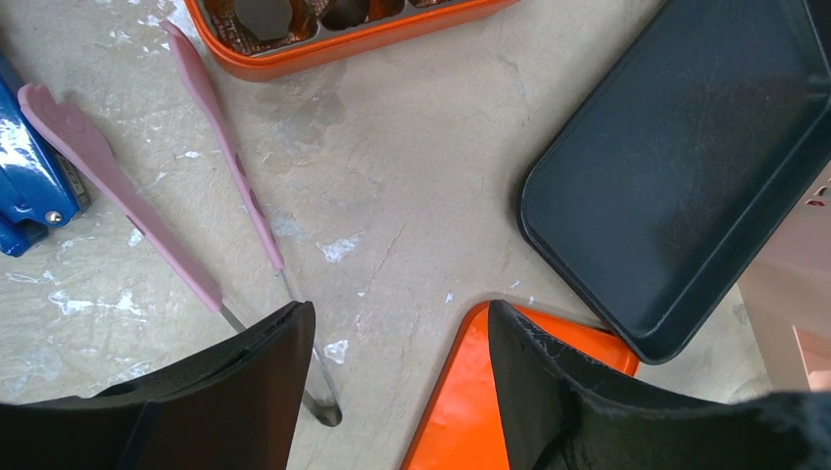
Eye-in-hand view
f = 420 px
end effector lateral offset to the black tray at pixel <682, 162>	right 9.0 inches
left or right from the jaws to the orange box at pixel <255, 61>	left
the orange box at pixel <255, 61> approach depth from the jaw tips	3.5 inches
